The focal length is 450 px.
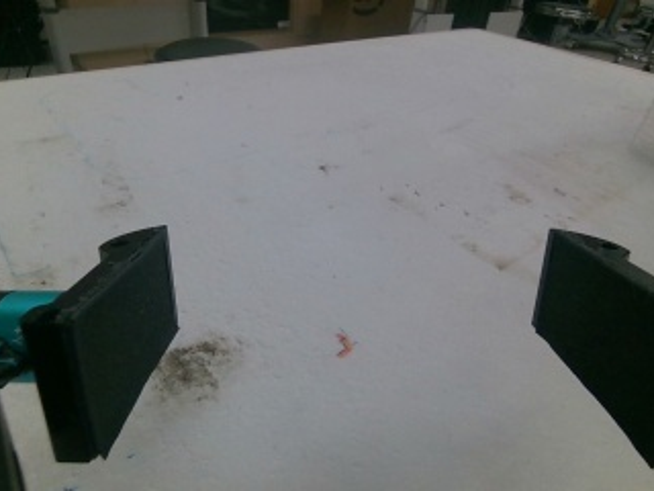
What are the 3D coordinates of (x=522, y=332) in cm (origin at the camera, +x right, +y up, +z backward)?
(7.9, -3.5, -18.0)

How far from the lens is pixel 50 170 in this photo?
251mm

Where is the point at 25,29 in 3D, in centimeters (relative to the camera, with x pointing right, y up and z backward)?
(-120.0, 85.9, -171.9)

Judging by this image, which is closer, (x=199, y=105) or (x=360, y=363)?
(x=360, y=363)

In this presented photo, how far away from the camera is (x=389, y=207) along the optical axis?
0.819 feet

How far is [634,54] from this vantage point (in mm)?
2889

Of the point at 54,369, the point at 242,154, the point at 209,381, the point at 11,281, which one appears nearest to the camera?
the point at 54,369

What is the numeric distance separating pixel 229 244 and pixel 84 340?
5.77 inches

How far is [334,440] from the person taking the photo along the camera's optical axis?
0.14m

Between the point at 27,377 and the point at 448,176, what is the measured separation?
0.26 m

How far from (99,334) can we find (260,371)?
0.299 feet

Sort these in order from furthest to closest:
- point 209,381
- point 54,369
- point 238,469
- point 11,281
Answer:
point 11,281 > point 209,381 > point 238,469 > point 54,369

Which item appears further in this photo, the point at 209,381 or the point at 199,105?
the point at 199,105

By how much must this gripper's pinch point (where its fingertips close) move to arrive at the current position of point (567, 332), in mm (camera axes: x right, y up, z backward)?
(45, -11, 18)

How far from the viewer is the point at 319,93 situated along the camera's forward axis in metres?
0.40

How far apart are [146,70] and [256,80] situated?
106 mm

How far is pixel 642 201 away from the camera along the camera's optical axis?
280mm

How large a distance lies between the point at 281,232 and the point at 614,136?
0.31 metres

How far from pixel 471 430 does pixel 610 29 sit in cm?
368.7

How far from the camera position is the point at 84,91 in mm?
359

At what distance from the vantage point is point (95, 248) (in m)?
0.20

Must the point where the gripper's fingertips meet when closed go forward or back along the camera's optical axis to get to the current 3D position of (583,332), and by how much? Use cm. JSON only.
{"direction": "back", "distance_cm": 2.3}

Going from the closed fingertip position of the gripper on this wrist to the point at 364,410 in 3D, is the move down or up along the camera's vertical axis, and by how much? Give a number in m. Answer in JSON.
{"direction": "down", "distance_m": 0.046}

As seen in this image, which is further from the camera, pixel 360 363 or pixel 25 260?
pixel 25 260

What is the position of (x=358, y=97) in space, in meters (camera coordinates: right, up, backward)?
(0.028, 0.133, -0.399)

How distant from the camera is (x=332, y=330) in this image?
0.17m

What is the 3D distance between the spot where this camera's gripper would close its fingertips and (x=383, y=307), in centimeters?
7.6
